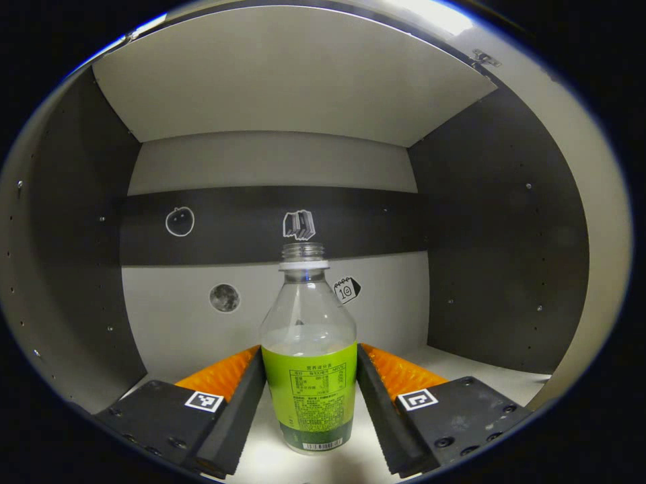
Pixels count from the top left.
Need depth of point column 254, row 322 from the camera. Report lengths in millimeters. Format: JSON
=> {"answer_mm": 255}
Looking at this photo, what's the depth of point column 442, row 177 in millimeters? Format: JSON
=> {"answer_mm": 308}
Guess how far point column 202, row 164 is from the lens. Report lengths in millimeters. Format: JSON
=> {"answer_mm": 256}
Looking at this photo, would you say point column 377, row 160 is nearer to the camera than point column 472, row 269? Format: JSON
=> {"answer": false}
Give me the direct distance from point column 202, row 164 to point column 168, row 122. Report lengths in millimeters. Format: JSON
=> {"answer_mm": 103}
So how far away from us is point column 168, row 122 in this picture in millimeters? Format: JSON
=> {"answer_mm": 208}
